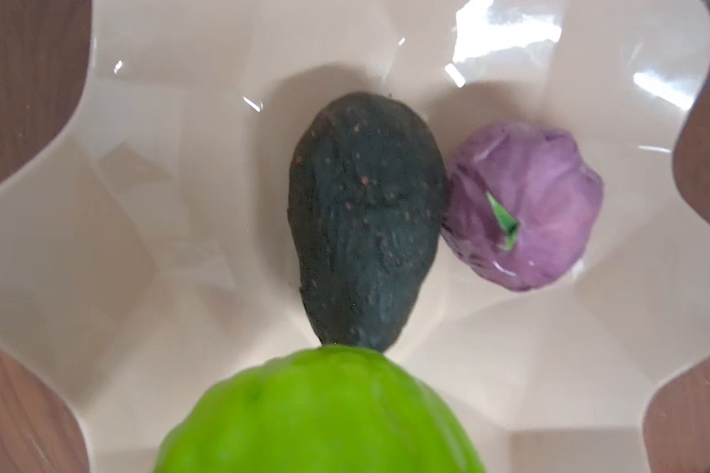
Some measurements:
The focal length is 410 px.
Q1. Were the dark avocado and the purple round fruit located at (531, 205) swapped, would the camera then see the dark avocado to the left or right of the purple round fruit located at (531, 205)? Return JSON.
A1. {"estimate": "right"}

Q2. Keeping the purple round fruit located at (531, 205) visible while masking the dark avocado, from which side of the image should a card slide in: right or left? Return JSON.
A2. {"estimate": "left"}

